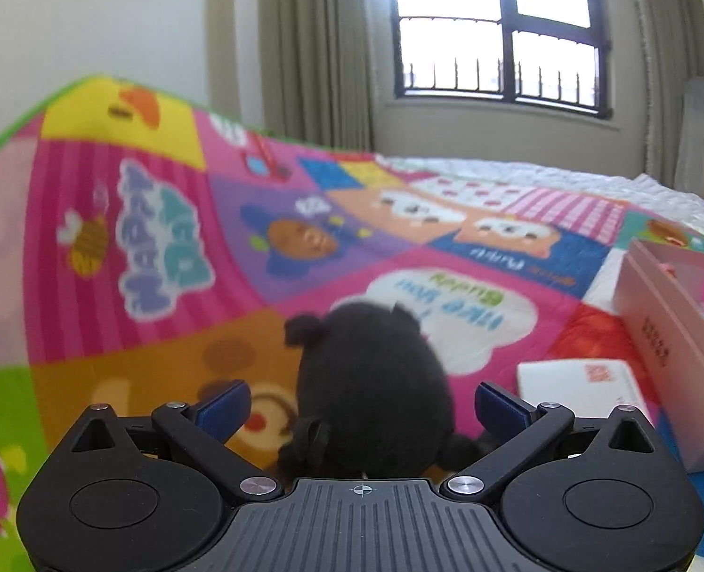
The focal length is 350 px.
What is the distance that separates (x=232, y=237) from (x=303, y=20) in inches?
83.71

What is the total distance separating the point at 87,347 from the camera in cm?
18.2

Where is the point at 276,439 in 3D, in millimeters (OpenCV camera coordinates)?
(-40, 79, 169)

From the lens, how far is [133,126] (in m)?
0.276

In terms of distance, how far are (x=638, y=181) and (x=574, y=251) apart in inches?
39.93

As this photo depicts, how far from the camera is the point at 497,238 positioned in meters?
0.411

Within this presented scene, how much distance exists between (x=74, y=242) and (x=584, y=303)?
41.7cm

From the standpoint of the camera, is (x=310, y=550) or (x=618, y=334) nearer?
(x=310, y=550)

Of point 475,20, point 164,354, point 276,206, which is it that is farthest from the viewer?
point 475,20

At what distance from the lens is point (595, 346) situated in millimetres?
212

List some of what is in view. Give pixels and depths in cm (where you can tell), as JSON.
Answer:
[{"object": "card", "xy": [576, 382], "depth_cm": 17.1}, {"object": "black plush", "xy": [368, 382]}]

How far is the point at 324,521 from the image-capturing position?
5.0 centimetres

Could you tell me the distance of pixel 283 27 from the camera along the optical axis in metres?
1.734

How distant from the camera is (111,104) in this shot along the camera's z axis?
10.27 inches

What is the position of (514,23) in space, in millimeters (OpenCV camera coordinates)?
(960, -1599, 1521)

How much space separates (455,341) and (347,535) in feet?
0.662

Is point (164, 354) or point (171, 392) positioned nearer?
point (171, 392)

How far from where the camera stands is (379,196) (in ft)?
1.812
